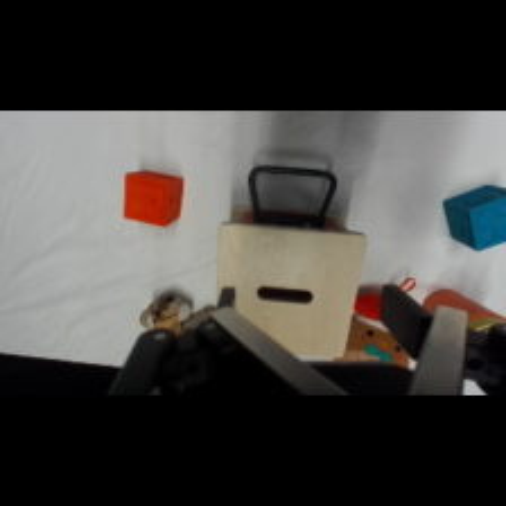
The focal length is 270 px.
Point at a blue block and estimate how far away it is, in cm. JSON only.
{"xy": [477, 217], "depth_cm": 32.5}
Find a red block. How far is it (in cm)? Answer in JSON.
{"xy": [150, 197], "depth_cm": 34.2}
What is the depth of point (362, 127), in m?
0.346
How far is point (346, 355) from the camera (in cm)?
38.6
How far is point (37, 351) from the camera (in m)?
0.502
